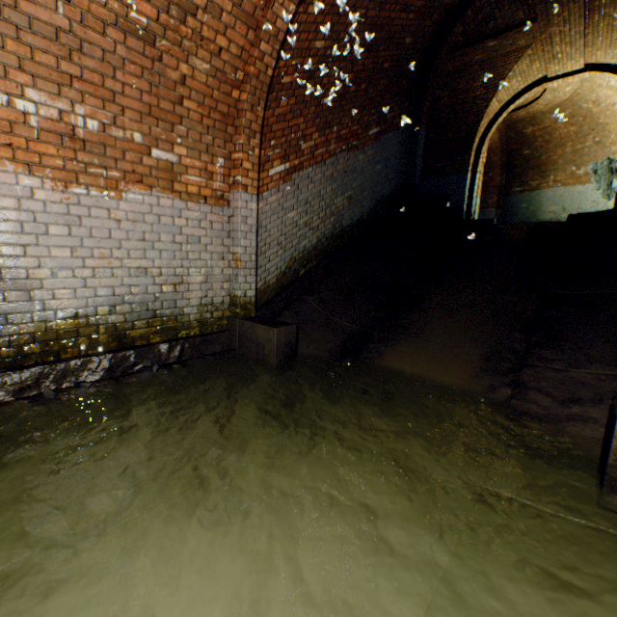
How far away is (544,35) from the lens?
7.54m

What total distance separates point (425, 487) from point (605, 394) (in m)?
1.66

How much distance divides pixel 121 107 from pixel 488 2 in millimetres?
8052

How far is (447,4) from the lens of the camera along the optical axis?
231 inches

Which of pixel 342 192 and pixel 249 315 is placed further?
pixel 342 192

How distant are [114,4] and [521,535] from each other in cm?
480

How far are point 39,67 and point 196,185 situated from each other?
1459 mm

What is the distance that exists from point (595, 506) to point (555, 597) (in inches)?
30.3

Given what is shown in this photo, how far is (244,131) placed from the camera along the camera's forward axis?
3.58 m

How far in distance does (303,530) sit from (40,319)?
273 cm

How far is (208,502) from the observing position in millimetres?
2072

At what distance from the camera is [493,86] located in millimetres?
9250

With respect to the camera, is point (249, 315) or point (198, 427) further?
point (249, 315)

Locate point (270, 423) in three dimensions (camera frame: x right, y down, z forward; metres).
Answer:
(-0.36, 1.10, 2.95)

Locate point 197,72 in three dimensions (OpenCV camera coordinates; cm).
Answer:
(-114, -241, 315)

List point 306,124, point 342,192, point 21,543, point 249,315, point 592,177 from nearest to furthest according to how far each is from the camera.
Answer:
point 21,543, point 249,315, point 306,124, point 342,192, point 592,177

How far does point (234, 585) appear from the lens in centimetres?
162

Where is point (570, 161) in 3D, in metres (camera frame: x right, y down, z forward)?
(10.27, -5.77, 12.10)

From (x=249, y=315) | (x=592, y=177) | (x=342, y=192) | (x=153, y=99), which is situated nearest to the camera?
(x=153, y=99)

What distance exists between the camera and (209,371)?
355cm

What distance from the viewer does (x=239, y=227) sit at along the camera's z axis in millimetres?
3785

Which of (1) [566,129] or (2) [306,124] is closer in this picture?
(2) [306,124]

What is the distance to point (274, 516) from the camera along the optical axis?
80.9 inches
